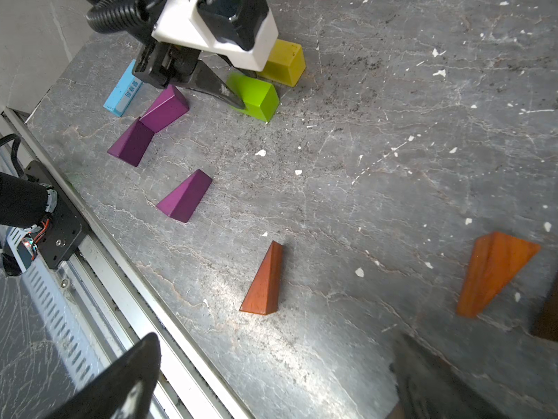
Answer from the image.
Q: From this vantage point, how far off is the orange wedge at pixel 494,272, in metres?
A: 0.156m
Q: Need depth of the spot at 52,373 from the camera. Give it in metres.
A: 0.275m
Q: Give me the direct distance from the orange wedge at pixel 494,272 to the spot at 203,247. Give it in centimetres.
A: 25.3cm
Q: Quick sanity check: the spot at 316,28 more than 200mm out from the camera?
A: yes
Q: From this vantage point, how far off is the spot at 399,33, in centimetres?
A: 26.1cm
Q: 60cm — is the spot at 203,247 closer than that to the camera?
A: yes
